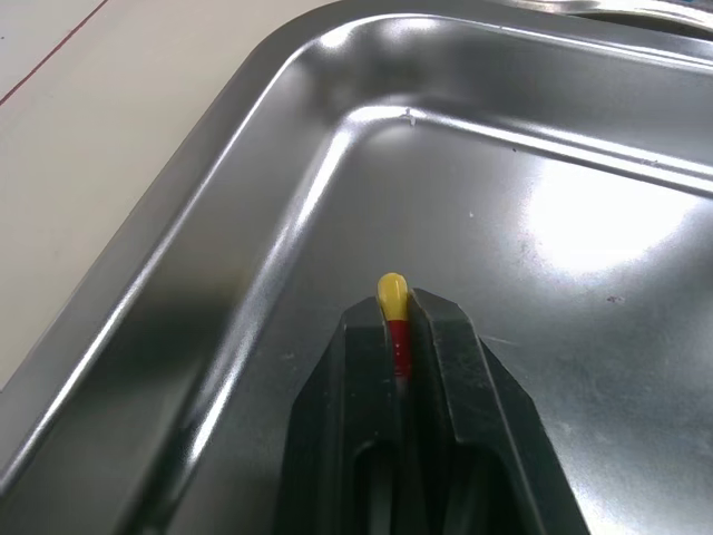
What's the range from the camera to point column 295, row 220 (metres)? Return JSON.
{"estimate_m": 0.118}
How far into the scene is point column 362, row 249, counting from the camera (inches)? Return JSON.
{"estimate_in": 4.5}
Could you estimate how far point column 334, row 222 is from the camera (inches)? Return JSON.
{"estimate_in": 4.6}
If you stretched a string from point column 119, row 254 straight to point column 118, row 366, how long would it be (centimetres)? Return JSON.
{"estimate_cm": 2.2}
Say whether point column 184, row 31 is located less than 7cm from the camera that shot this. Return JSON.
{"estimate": false}
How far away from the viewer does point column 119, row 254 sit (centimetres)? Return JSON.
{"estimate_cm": 8.8}
